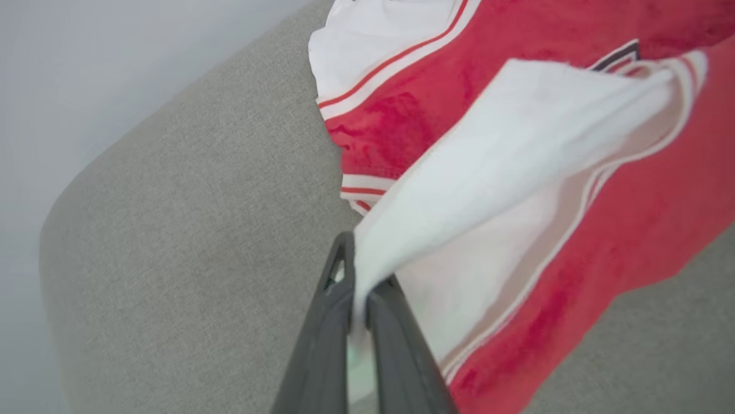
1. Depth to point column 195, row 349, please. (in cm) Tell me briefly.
The z-distance from the camera to point column 195, row 349 is 23.1cm.
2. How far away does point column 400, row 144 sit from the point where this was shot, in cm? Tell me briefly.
The z-distance from the camera to point column 400, row 144 is 20.6cm.
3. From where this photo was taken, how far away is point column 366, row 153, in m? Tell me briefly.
The z-distance from the camera to point column 366, row 153 is 0.215m.
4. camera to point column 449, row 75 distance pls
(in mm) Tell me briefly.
Point column 449, row 75 lies at roughly 207mm from the camera.
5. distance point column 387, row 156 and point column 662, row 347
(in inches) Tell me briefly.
Measured point to point, point column 387, row 156 and point column 662, row 347 are 7.8in apart.
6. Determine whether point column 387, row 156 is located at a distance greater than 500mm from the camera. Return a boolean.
False
